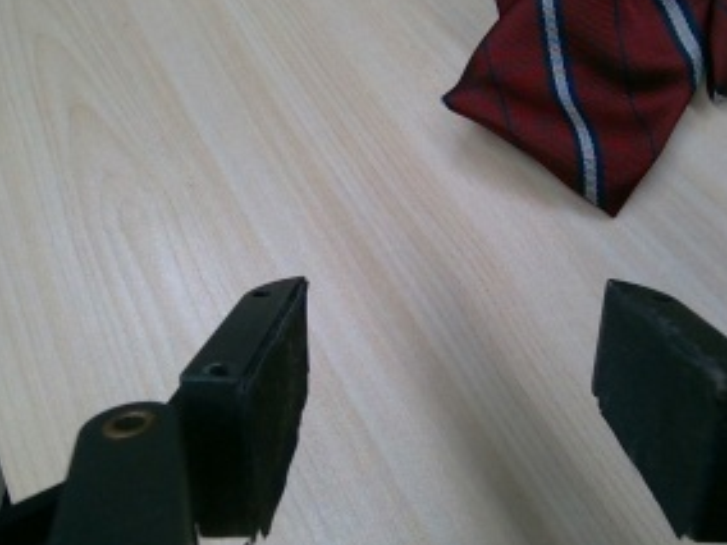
Q1. Distance of point x=90, y=149 relative to point x=234, y=24?
[A] 14.2 cm
[B] 7.1 cm
[C] 28.5 cm
A1. B

Q2. How distant is point x=341, y=129 from point x=582, y=518?
[A] 27.3 cm
[B] 13.7 cm
A2. B

Q3. Give the 3D distance separating point x=718, y=14 and point x=646, y=198.
[A] 8.1 cm
[B] 5.4 cm
A3. B

Q4. Checking: how far is point x=718, y=14 from my camera right now?
[A] 9.7 cm
[B] 22.6 cm
[C] 6.4 cm
[D] 14.8 cm
A4. D

Q5. Can you tell how far point x=582, y=518 is from the camera?
[A] 13.8 cm
[B] 8.7 cm
A5. A

Q6. Depth reading at point x=90, y=149?
[A] 21.1 cm
[B] 43.5 cm
[C] 89.7 cm
A6. A

